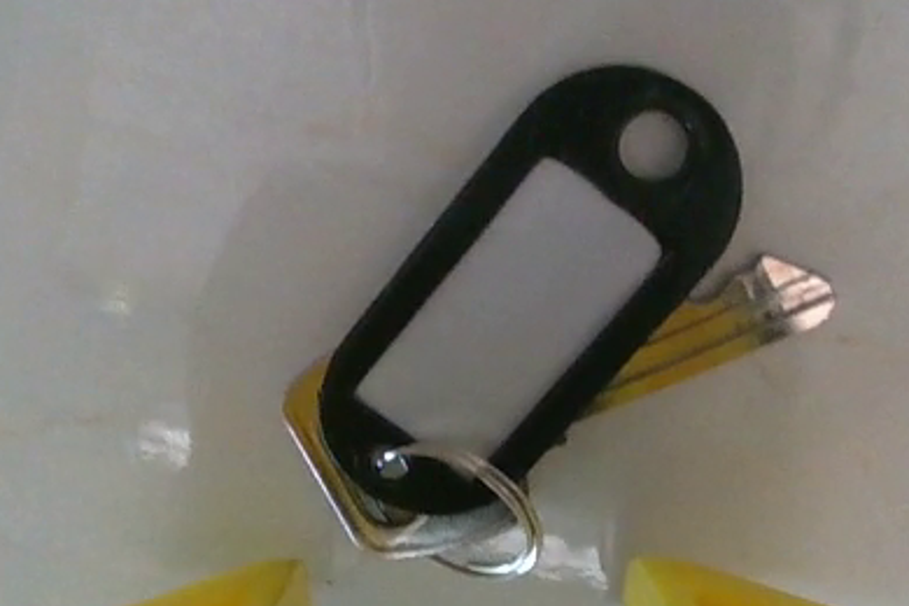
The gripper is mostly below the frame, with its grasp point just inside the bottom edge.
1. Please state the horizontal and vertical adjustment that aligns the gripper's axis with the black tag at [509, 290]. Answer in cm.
0.4 to the right, 3.2 up
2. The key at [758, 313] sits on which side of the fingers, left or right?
right
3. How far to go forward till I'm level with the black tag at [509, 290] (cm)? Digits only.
0.8
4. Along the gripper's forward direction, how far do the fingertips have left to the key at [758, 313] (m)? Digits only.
0.007
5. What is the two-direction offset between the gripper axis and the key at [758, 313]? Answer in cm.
2.7 to the right, 3.0 up
